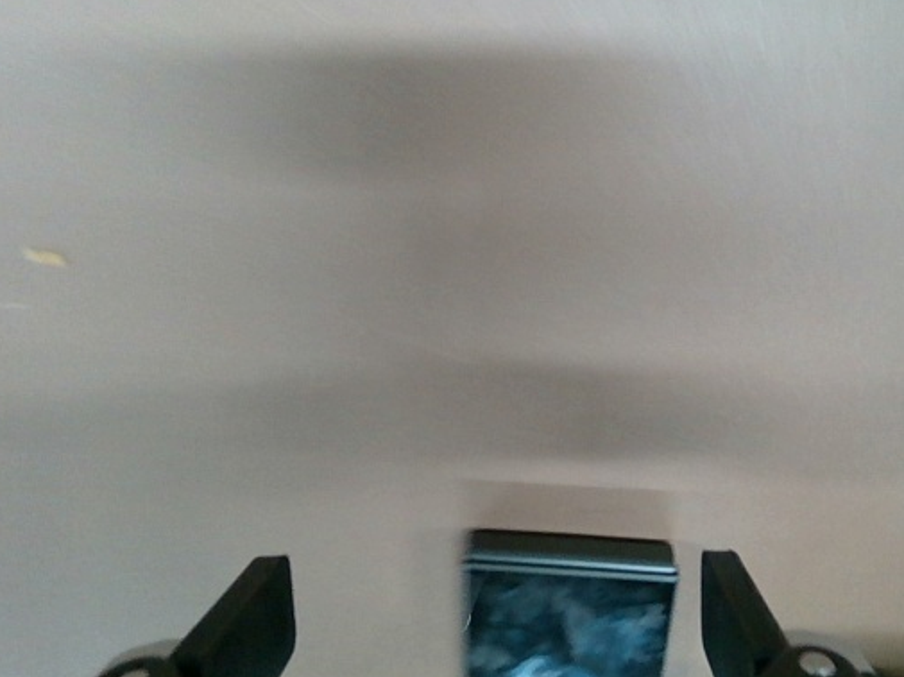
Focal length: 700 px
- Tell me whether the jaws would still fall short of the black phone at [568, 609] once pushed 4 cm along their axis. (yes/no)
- Yes.
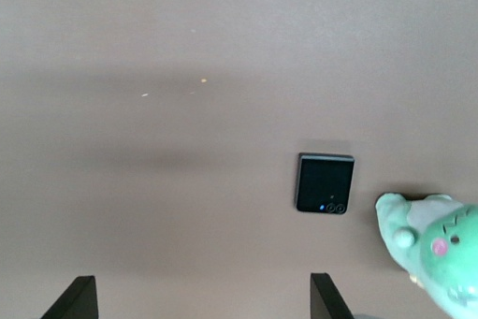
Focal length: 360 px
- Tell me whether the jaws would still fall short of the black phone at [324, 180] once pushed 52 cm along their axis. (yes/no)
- No.
